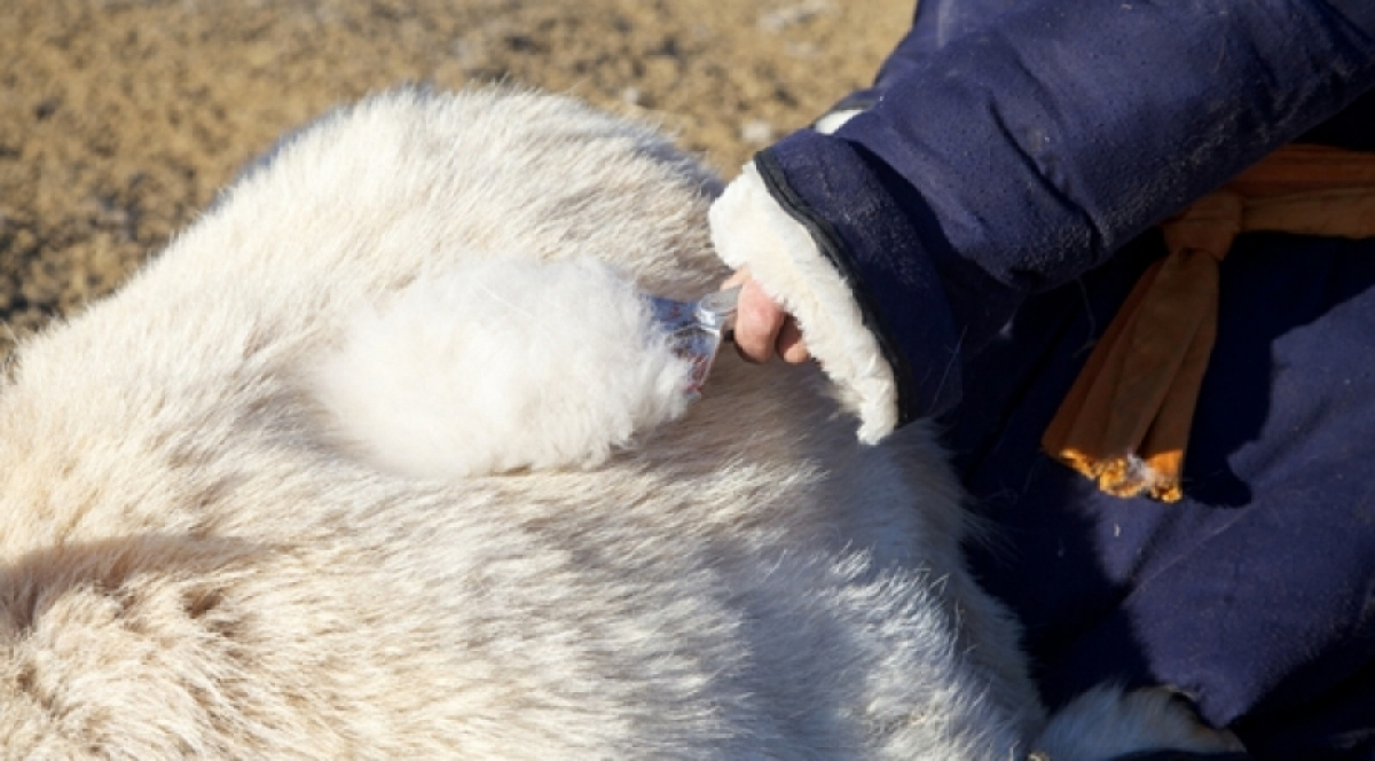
measured depth of the white fur cuff at (807, 296) - 1033 mm
the spot at pixel (572, 516) depth (from camera) - 995 mm
depth to the spot at pixel (1179, 612) - 1178 mm
the spot at pixel (820, 523) distance to camera - 1084 mm
depth reading for the spot at pixel (378, 291) - 1052 mm
